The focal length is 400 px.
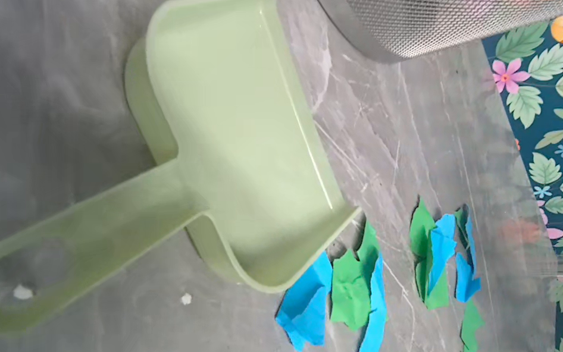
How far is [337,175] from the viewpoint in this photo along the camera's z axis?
0.851ft

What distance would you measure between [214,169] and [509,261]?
0.493 m

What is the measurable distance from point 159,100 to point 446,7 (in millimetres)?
195

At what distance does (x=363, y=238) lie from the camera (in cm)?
26.6

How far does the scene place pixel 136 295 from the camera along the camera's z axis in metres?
0.158

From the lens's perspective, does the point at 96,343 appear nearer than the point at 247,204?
Yes

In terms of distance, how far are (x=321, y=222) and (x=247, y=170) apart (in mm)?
61

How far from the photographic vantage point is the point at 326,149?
0.255 meters

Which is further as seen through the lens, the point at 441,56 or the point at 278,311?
the point at 441,56

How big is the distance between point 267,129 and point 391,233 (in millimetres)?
137

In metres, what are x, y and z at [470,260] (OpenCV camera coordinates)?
(0.204, 0.085, 0.403)

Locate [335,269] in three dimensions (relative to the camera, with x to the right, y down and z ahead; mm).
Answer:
(34, 55, 240)

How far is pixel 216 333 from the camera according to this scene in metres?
0.179

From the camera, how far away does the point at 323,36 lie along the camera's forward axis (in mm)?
269

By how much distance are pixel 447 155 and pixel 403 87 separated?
0.325ft

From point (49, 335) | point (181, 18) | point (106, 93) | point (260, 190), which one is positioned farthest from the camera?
point (260, 190)

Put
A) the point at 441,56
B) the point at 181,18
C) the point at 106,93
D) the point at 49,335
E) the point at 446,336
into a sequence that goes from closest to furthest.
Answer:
the point at 49,335, the point at 106,93, the point at 181,18, the point at 446,336, the point at 441,56

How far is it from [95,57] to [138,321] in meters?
0.094

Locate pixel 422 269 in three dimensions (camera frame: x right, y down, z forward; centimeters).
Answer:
(12.1, 7.6, 32.4)

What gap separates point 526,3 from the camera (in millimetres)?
242

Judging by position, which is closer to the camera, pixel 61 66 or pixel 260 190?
pixel 61 66

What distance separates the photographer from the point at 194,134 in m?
0.187

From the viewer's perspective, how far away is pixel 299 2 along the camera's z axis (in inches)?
10.05
